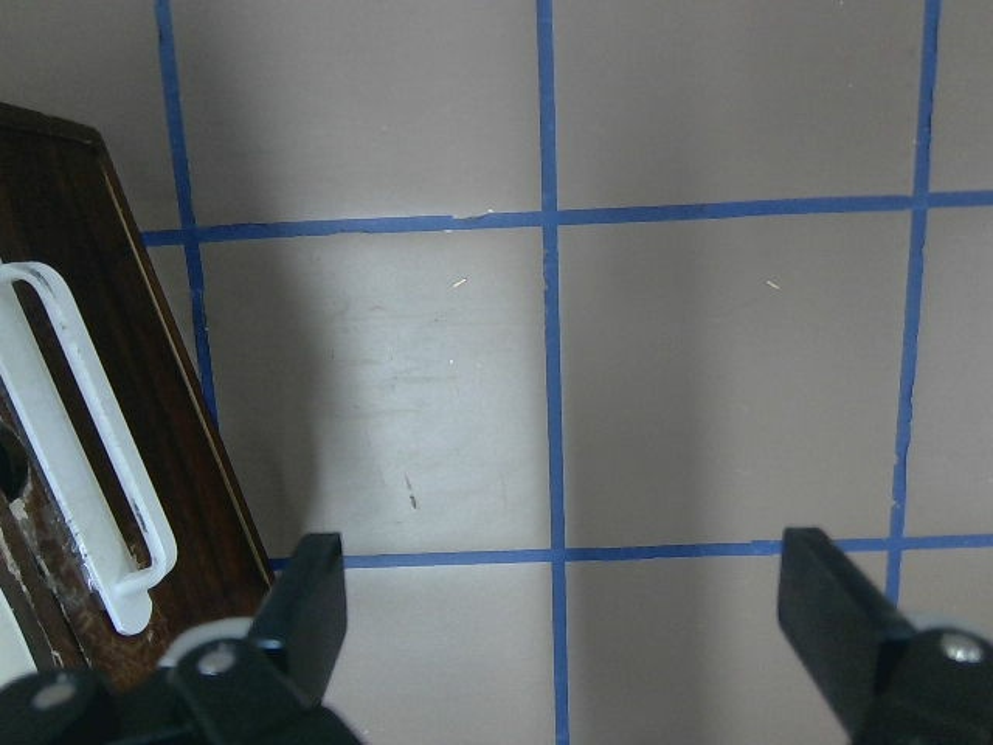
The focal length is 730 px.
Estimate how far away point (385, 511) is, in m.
0.51
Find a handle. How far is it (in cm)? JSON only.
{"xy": [115, 575], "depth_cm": 34.2}
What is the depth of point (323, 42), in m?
0.45
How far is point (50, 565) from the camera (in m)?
0.31
